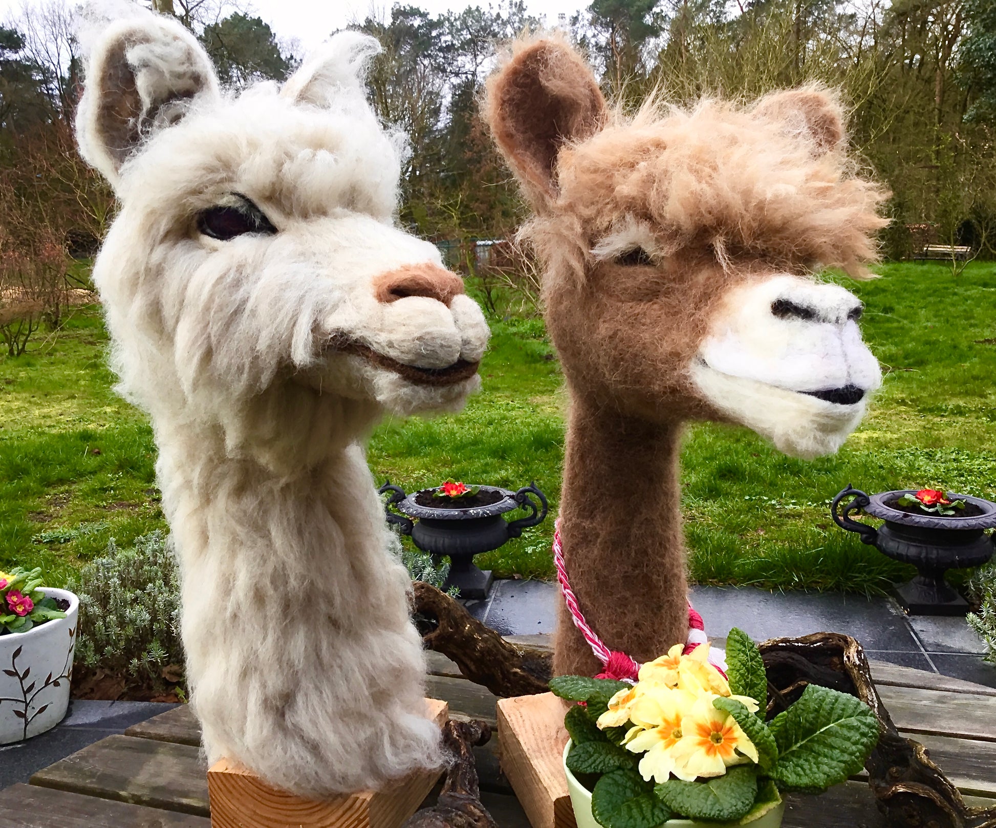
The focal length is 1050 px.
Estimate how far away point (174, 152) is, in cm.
68.7
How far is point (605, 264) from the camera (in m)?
0.728
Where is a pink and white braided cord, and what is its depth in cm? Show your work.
Position in the image: (613, 656)
Opposite edges: (558, 580), (725, 674)
Size in pixels = √((725 − 558)² + (674 − 580)²) = 192 px
True size ≈ 15.0 cm
Depth = focal length × true size / size in pixels = 1050 × 15.0 / 192 = 82.0 cm
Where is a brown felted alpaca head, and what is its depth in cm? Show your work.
Position in the image: (680, 302)
Opposite edges: (661, 651), (700, 103)
Size in pixels = √((700 − 661)² + (651 − 103)²) = 549 px
True size ≈ 37.3 cm
Depth = focal length × true size / size in pixels = 1050 × 37.3 / 549 = 71.3 cm
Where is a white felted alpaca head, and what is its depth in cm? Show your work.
Position in the image: (266, 231)
Opposite edges: (95, 49), (433, 407)
Size in pixels = √((433 − 95)² + (407 − 49)²) = 492 px
True size ≈ 32.4 cm
Depth = focal length × true size / size in pixels = 1050 × 32.4 / 492 = 69.1 cm
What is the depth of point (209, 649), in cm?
78.1
